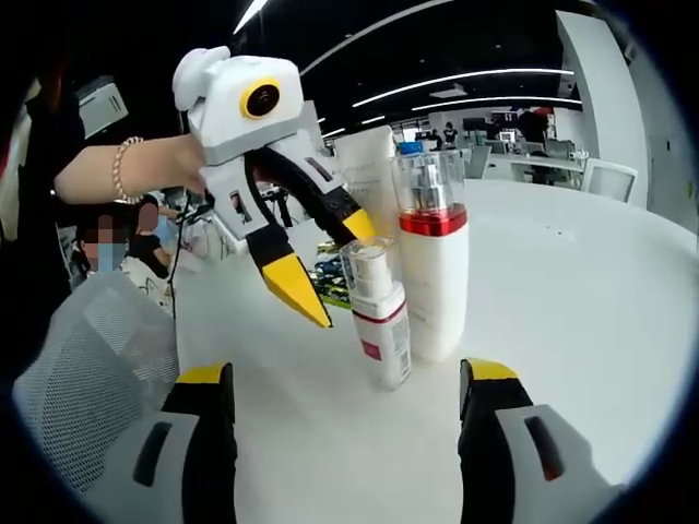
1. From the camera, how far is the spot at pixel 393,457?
11 centimetres
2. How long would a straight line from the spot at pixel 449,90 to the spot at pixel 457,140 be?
135 centimetres
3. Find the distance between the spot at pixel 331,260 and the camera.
41 centimetres
